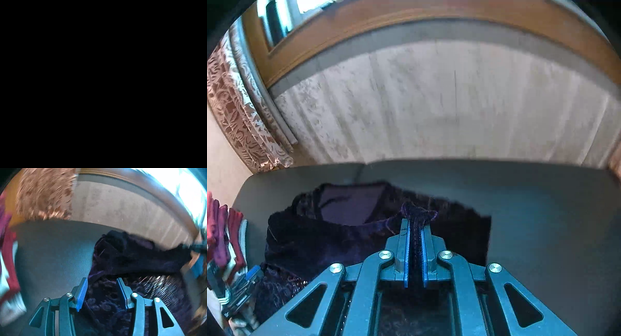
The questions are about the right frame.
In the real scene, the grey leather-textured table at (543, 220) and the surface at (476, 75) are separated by 32.4 centimetres, point to point.
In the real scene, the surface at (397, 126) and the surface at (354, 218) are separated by 29.0 centimetres, point to point.
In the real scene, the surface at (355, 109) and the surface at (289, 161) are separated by 32.4 centimetres, point to point.
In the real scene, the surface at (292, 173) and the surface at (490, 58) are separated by 64.2 centimetres, point to point.
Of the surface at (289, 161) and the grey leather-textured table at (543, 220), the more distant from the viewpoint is the surface at (289, 161).
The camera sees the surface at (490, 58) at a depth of 22.0 centimetres.
